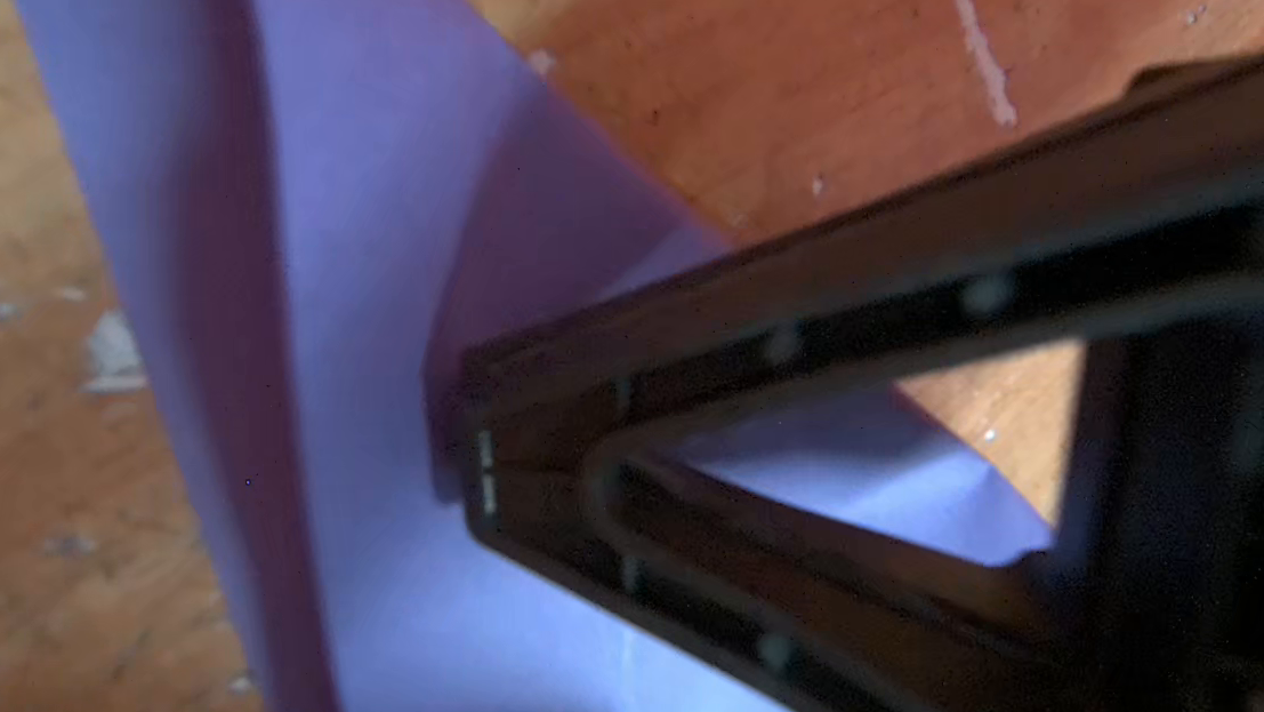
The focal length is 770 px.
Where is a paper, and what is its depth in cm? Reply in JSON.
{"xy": [346, 214], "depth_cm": 7.7}
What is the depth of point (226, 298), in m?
0.071
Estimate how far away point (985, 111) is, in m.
0.140
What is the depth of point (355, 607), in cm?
7.9
